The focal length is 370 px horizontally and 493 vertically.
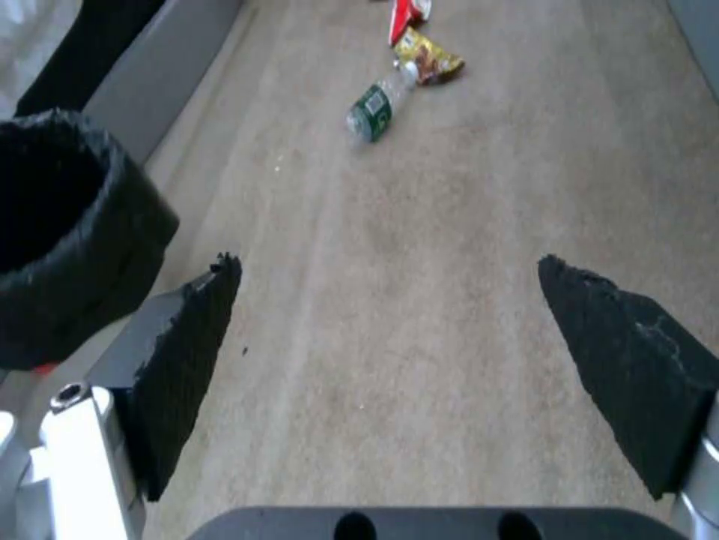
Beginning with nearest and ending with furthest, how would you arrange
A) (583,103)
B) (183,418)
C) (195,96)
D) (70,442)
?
(70,442), (183,418), (583,103), (195,96)

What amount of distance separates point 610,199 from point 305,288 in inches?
17.32

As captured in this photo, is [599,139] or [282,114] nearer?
[599,139]

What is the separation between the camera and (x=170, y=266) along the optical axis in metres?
0.771

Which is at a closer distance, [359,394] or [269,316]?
[359,394]

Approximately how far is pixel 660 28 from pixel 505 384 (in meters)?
0.508

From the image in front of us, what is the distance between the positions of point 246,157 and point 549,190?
66.0cm

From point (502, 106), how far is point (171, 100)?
100.6 centimetres

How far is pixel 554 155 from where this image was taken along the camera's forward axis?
0.532 metres

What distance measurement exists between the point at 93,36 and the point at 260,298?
2.682ft

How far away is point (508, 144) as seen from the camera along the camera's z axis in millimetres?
574

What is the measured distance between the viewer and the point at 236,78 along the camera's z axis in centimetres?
113.0

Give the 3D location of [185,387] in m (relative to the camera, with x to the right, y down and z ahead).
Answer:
(-0.042, 0.021, 0.087)

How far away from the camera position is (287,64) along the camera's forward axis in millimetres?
1034

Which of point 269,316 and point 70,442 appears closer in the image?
point 70,442

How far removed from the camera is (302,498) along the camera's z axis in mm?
437

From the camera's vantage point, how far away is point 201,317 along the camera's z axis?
0.095 m

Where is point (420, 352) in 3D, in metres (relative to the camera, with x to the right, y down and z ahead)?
(0.076, 0.077, 0.467)

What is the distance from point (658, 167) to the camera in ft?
1.509

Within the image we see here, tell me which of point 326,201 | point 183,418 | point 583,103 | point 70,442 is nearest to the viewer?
point 70,442

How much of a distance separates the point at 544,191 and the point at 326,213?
14.05 inches

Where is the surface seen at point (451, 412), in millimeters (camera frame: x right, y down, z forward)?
(103, 120, 418)

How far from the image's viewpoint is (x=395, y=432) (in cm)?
43.2
